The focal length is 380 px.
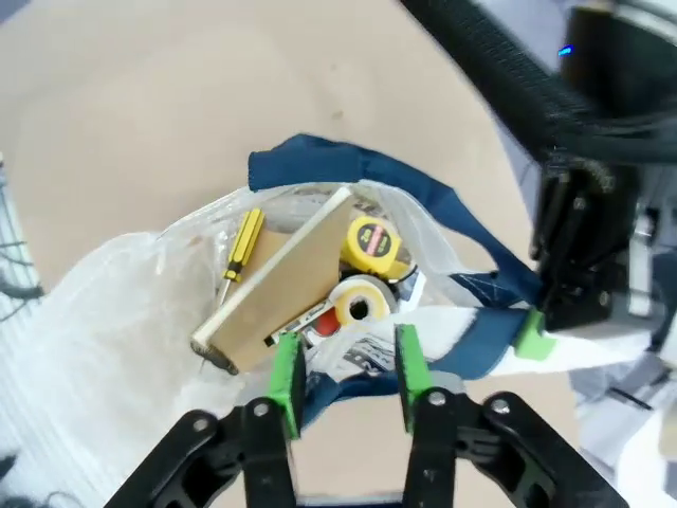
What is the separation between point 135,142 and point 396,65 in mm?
331

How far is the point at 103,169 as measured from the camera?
1.251 ft

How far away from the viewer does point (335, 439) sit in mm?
449

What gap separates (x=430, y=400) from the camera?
0.333 feet

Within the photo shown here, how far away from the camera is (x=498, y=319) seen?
0.615 feet

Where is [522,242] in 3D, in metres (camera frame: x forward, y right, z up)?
(0.485, 0.249, 0.025)

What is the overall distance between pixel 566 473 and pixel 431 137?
0.443 metres

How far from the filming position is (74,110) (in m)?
0.366

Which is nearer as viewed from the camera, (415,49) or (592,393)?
(415,49)

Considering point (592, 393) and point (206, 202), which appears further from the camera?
point (592, 393)

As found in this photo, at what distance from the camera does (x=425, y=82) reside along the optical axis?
0.451 meters

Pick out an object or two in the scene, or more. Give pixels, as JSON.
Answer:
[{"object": "flat tan box", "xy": [285, 278]}, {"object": "navy handle", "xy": [349, 169]}, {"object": "yellow tape measure", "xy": [377, 243]}, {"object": "yellow-handled screwdriver", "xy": [242, 241]}]

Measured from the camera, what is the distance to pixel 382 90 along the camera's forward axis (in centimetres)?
44.1

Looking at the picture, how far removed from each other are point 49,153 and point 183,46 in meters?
0.212

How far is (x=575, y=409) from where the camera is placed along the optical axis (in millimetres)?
526

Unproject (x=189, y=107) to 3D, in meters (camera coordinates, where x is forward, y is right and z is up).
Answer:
(0.399, -0.173, 0.178)
